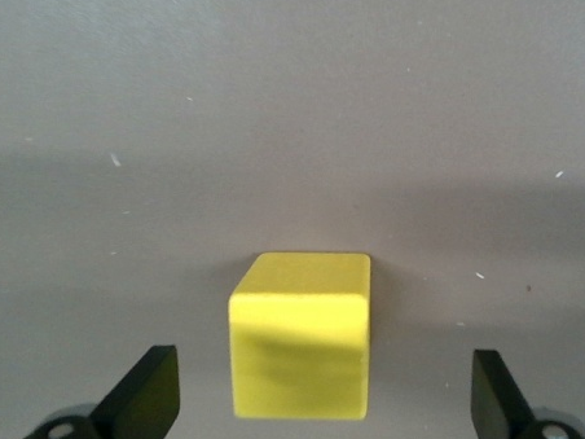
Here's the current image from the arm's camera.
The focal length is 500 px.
Operator: Across, is the block @ x=298, y=310 bigger than 0.03 m?
(a) Yes
(b) No
Robot: a
Operator: Please report the distance between the lens and the block @ x=298, y=310.
(a) 0.038 m
(b) 0.083 m
(c) 0.181 m
Robot: c
